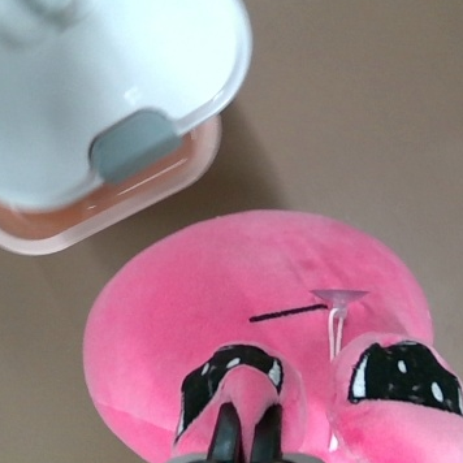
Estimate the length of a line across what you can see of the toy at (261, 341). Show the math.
True span ≈ 16.6 cm
Opposite edges: (87, 326), (442, 358)
Apparent span = sqrt((442 - 87)^2 + (358 - 326)^2) = 356 px
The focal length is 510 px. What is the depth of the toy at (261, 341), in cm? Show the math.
Depth = focal length * true span / apparent span = 510 * 16.6 / 356 = 23.8 cm
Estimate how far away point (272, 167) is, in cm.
57.9
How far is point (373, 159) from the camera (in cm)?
58.4
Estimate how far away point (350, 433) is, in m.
0.189
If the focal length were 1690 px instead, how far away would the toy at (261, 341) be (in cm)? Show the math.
Depth = focal length * true span / apparent span = 1690 * 16.6 / 356 = 78.8 cm
